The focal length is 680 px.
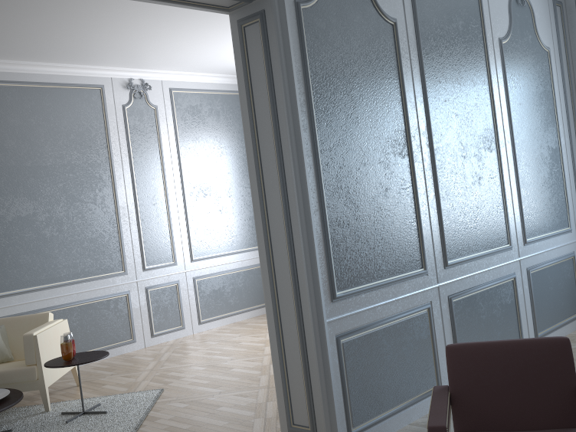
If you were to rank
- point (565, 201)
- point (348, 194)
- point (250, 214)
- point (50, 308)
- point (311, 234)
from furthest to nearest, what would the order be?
point (250, 214), point (50, 308), point (565, 201), point (348, 194), point (311, 234)

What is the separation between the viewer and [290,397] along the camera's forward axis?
10.8 ft

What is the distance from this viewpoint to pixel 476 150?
4294 mm

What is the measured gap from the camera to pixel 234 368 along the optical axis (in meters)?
5.33

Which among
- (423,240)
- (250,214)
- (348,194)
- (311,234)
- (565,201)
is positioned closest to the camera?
(311,234)

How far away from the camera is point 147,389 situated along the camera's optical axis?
5032 millimetres

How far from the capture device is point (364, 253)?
342 centimetres

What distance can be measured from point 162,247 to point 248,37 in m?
4.00

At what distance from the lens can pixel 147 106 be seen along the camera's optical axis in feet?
22.7

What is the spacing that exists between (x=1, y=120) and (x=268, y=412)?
354 cm

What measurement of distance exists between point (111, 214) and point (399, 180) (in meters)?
3.66

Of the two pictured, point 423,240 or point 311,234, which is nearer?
point 311,234

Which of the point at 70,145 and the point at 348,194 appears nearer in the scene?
the point at 348,194

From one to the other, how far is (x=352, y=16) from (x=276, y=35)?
0.58m

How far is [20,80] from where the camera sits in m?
6.00

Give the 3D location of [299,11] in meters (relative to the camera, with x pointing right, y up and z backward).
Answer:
(0.05, 0.97, -3.20)

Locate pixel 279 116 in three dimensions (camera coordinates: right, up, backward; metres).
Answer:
(-0.04, 0.46, -3.16)

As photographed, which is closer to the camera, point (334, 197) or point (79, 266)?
point (334, 197)

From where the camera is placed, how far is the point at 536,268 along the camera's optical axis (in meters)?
4.74

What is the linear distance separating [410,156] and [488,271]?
104 centimetres

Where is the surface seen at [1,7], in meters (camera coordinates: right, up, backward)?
(-1.88, 1.37, -4.49)

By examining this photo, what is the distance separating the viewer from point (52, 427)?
4.33 metres

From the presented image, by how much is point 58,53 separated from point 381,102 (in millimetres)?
3388
